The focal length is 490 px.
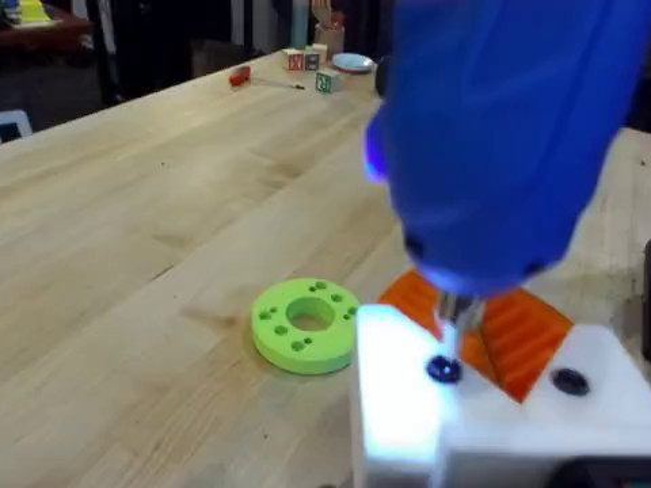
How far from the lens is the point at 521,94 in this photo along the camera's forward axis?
7.7cm

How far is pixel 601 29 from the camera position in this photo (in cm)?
7.3

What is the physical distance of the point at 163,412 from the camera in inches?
12.58

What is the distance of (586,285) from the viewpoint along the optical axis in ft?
1.562

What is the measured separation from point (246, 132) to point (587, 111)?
0.635 metres

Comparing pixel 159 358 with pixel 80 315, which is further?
pixel 80 315

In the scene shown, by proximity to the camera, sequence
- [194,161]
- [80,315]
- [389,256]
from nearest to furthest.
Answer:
1. [80,315]
2. [389,256]
3. [194,161]

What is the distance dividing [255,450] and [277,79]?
70.5 cm

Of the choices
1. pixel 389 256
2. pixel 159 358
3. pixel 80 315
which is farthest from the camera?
pixel 389 256

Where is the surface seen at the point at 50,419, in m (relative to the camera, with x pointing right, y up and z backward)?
(-0.170, -0.109, -0.308)

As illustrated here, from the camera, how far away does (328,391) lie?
34.4cm

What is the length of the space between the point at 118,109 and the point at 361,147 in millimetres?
345

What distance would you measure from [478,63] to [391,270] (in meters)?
0.390

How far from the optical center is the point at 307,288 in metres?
0.399

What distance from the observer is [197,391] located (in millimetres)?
335

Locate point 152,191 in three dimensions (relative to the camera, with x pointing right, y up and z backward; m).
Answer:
(-0.185, 0.056, -0.534)

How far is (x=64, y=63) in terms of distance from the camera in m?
3.387

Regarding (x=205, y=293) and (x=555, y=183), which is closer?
(x=555, y=183)

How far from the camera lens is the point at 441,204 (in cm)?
9.1

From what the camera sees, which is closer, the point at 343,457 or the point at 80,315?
the point at 343,457

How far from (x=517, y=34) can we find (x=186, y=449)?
0.973 feet

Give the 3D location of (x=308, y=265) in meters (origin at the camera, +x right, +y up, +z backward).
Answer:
(-0.015, -0.020, -0.457)

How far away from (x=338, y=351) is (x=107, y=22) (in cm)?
268.0
